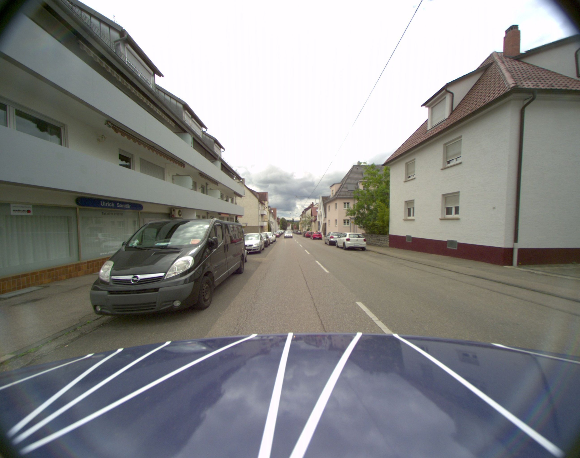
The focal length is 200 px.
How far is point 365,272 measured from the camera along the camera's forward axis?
8117 mm

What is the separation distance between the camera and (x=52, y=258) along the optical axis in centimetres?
661

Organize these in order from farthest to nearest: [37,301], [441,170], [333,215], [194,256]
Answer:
[333,215], [441,170], [37,301], [194,256]

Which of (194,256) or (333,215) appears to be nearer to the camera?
(194,256)

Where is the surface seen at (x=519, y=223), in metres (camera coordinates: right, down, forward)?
(9.27, -0.31, 8.28)

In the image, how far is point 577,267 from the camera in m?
8.47

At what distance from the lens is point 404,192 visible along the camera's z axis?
50.9 feet

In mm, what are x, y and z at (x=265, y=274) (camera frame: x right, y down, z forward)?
(-999, 1685, 7924)

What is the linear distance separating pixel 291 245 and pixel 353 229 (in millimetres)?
16163

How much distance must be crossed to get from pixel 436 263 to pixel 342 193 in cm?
2561

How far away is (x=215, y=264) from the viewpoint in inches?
196

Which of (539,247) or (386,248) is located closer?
(539,247)

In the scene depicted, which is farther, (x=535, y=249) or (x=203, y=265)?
(x=535, y=249)

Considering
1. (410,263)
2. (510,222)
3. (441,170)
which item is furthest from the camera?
(441,170)

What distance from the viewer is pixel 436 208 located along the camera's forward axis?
12.3 metres

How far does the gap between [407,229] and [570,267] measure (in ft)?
24.9

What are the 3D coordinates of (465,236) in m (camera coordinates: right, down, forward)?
(8.77, 0.25, 10.22)

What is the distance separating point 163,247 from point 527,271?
13.0m

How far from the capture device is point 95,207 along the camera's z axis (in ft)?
25.3

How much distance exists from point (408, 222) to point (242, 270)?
1297cm

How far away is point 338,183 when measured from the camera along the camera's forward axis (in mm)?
37401

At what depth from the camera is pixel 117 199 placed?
721cm

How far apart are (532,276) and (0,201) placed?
16.5 metres
